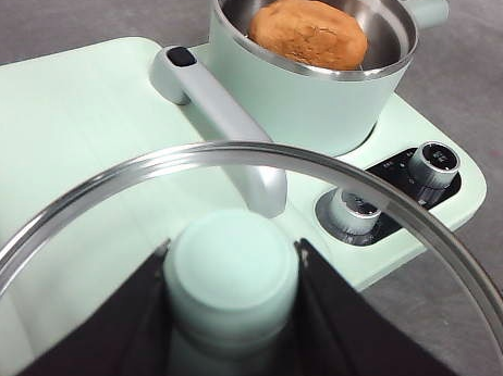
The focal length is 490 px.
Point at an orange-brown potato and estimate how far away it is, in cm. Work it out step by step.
Position in the image: (307, 33)
Endpoints: (254, 14), (366, 49)
Size in the image = sqrt((366 - 254)^2 + (49 - 14)^2) = 117 px
Physical size ≈ 8.8 cm
Depth = focal length * physical size / size in the image = 490 * 8.8 / 117 = 36.9 cm
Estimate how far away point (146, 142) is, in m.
0.329
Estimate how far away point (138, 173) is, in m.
0.181
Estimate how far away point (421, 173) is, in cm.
37.4
